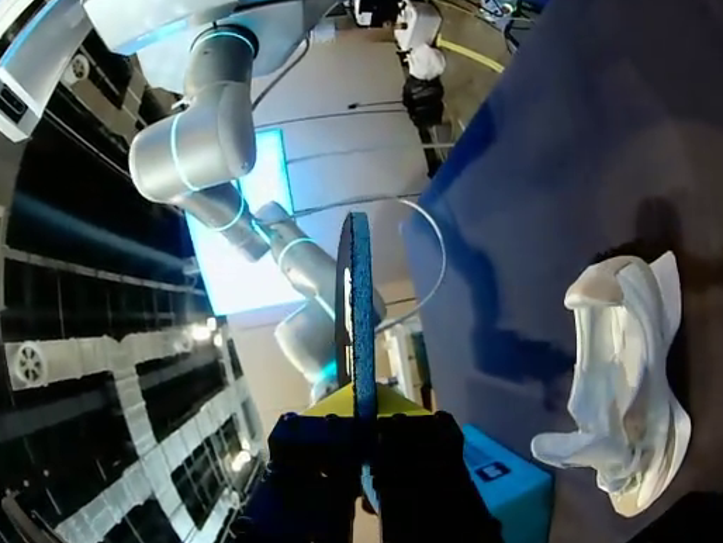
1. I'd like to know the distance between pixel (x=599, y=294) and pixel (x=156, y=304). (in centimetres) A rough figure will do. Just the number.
638
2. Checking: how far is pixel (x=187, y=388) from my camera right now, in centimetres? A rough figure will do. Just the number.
525
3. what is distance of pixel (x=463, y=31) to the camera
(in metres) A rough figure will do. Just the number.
1.39
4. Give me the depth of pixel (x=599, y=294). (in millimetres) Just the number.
165
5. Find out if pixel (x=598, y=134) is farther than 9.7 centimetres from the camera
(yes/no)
yes
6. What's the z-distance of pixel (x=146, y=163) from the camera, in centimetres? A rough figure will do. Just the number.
30
